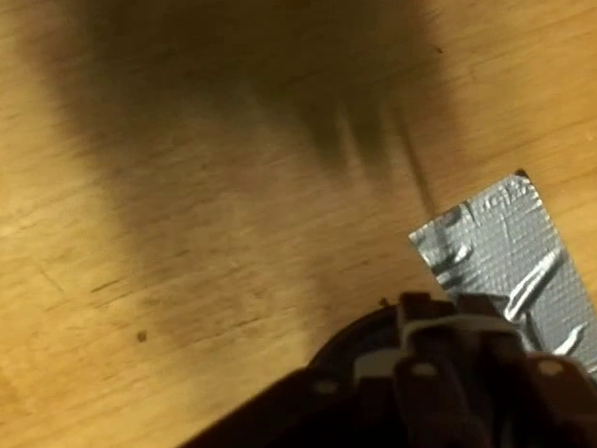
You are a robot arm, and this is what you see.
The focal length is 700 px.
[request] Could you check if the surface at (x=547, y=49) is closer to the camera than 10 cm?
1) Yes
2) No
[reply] 2)
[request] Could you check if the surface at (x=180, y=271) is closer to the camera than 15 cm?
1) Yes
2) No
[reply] 2)
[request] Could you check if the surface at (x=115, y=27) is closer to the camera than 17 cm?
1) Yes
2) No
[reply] 2)
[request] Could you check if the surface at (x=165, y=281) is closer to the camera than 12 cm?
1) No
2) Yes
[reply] 1)
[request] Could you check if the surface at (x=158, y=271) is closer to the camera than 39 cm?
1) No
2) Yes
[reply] 2)
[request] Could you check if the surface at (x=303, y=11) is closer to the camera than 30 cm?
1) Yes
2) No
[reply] 1)
